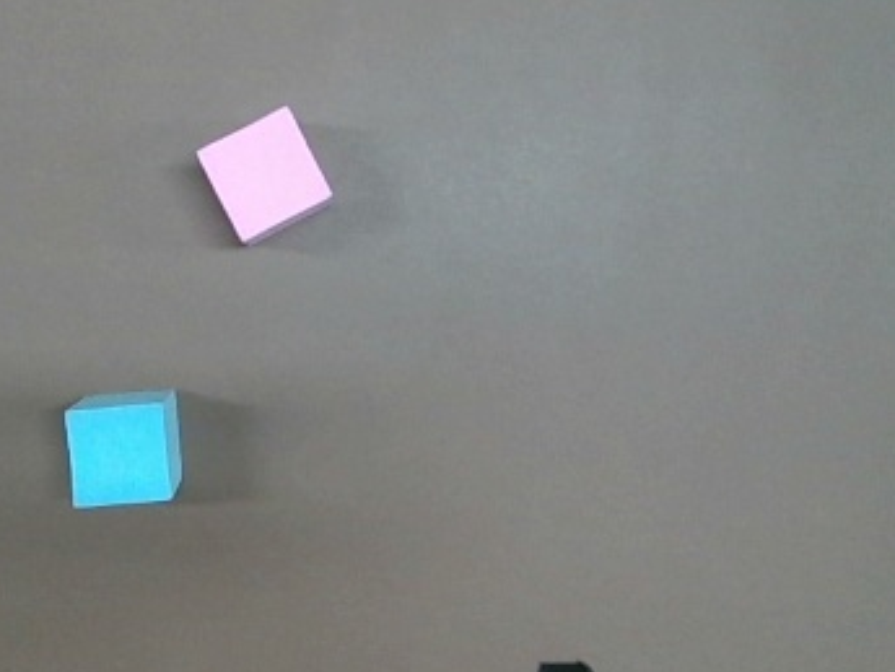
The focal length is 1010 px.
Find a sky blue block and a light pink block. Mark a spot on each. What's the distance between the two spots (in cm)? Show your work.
Sky blue block: pixel (125, 437), depth ≈ 58.7 cm
Light pink block: pixel (263, 172), depth ≈ 59.1 cm
Offset across the image ≈ 17.4 cm
Depth offset = 59.1 − 58.7 = 0.4 cm
Straight-line distance = √(offset across the image² + depth offset²) = √(17.4² + 0.4²) = 17.4 cm
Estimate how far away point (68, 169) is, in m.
0.646
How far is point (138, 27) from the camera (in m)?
0.639
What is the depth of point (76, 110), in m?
0.643
